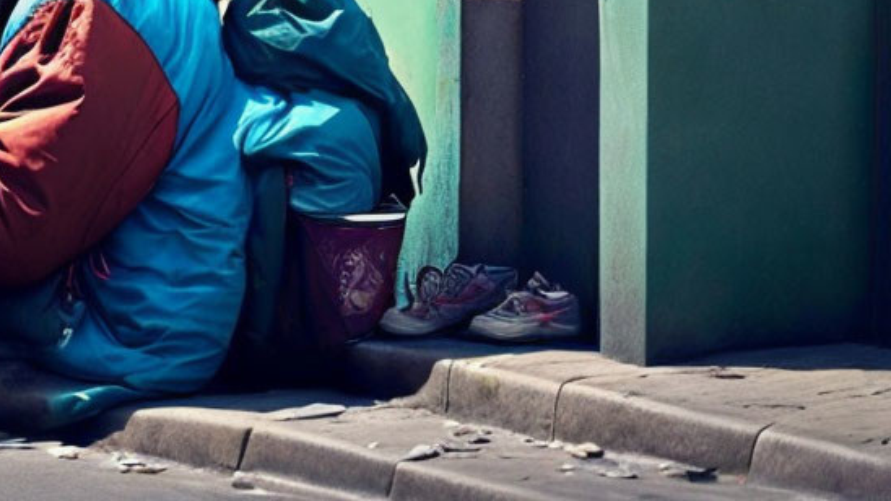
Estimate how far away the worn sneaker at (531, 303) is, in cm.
1271.1
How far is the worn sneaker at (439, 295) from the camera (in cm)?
1290.6
